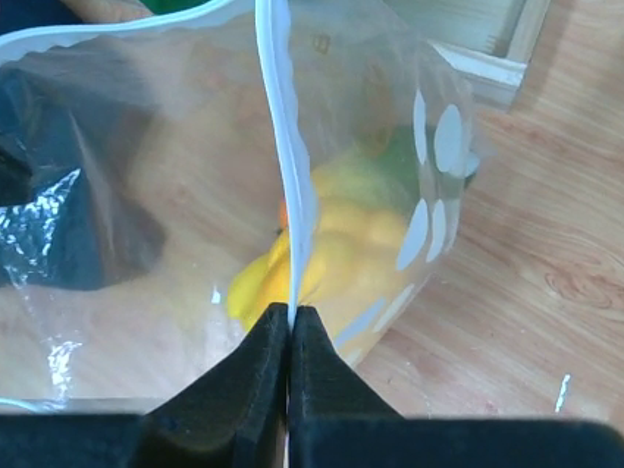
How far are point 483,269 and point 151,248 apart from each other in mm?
248

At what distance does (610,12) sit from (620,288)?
198 millimetres

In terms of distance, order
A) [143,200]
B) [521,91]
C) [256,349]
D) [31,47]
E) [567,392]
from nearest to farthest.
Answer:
1. [256,349]
2. [31,47]
3. [567,392]
4. [521,91]
5. [143,200]

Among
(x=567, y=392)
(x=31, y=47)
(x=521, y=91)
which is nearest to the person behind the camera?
(x=31, y=47)

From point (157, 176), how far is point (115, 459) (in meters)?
0.437

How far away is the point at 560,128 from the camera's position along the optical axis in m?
0.404

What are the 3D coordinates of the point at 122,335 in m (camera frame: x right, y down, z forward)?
(-0.145, 0.078, 0.438)

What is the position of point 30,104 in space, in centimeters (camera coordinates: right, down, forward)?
(-10.1, -4.6, 20.5)

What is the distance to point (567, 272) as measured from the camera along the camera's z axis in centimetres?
39.0

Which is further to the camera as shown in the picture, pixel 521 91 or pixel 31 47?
pixel 521 91

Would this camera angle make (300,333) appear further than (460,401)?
No

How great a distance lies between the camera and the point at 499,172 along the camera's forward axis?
407mm

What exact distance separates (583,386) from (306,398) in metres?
0.355

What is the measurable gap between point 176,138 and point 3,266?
0.785 ft

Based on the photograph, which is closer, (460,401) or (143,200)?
(460,401)

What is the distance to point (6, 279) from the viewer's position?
232 mm

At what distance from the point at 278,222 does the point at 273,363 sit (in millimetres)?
328

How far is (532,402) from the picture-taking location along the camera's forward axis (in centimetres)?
38.2

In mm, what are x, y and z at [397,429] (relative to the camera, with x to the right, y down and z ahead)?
(5, 11, 33)

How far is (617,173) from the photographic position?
1.290 ft

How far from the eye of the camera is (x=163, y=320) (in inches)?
17.09

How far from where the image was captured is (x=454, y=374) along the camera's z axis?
1.291ft

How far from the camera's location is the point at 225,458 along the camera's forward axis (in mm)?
45
